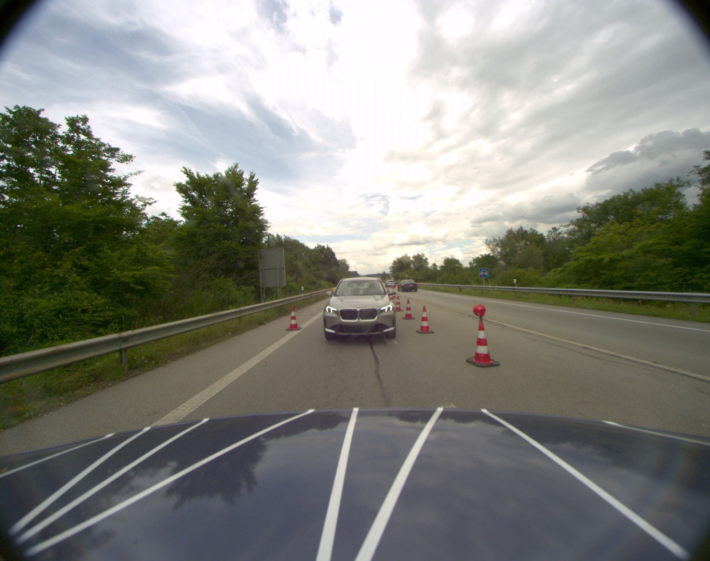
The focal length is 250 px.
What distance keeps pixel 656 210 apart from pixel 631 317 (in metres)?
13.0

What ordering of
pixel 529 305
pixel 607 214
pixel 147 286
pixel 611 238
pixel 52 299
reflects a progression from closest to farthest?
pixel 52 299 < pixel 147 286 < pixel 529 305 < pixel 611 238 < pixel 607 214

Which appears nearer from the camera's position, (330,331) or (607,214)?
(330,331)

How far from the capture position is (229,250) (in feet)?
45.3

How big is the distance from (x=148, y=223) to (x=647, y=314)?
19128 millimetres

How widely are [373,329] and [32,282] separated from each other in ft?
25.3

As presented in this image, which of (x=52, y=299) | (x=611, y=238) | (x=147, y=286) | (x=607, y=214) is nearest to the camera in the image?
(x=52, y=299)

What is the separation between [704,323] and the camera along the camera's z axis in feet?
23.9

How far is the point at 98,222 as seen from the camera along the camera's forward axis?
697cm

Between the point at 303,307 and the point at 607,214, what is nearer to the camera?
the point at 303,307

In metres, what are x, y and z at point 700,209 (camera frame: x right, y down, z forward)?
(17.90, -3.83, 12.96)

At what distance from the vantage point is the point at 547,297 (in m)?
15.4

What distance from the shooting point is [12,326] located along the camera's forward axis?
14.2ft

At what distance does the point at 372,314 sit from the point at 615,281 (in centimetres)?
1564

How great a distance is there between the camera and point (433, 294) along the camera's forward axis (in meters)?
24.5

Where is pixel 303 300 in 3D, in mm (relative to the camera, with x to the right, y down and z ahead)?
(-3344, 1065, 15872)

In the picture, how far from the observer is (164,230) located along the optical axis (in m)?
9.30

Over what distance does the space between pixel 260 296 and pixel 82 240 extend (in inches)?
433

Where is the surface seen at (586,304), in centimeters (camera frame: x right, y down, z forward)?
(1111, 103, 1204)

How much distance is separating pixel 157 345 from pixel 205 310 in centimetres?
569

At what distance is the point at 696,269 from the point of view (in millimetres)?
12849

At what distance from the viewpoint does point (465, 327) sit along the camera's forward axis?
8175mm

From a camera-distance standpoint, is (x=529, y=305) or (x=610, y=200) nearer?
(x=529, y=305)
